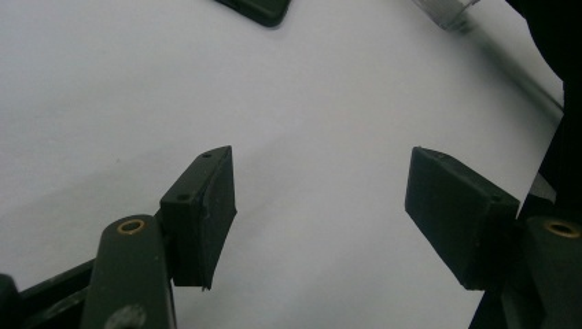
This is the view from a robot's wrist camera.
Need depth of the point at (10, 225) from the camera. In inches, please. 4.5 inches.
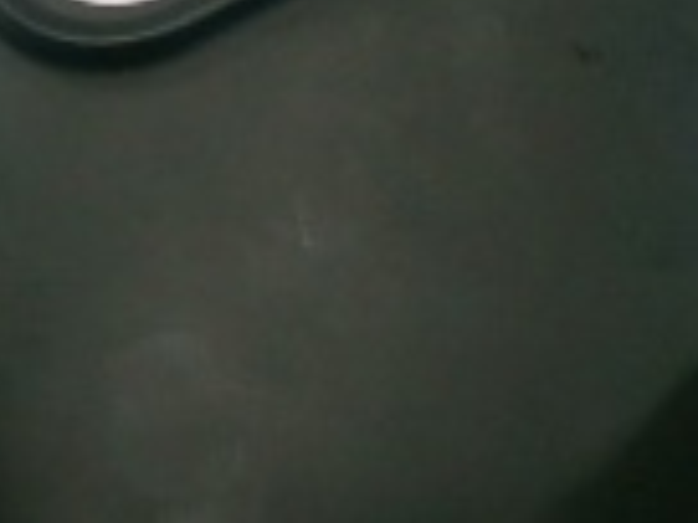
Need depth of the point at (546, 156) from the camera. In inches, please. 3.8 inches.
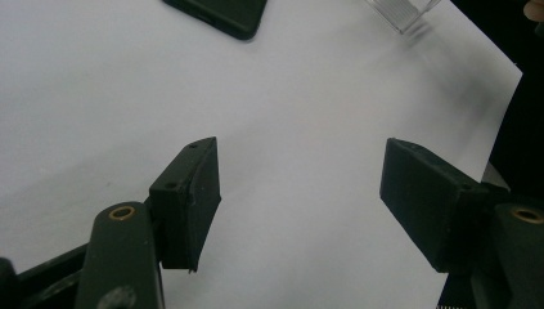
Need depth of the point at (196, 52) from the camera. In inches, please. 7.7 inches.
